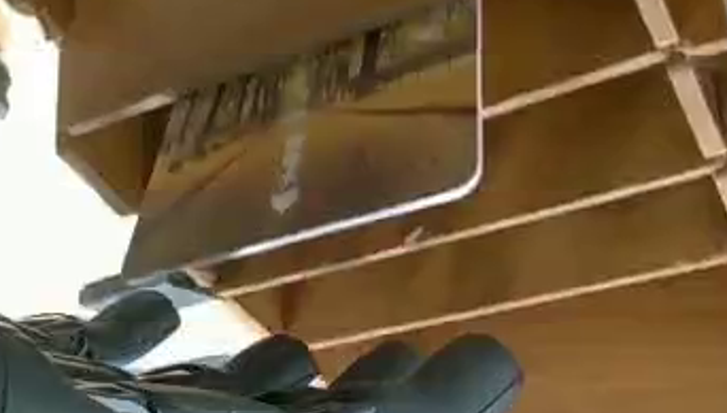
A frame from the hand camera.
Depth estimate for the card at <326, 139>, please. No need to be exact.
127 millimetres.
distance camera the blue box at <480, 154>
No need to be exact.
Not in frame.
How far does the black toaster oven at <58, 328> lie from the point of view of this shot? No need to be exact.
Not in view.
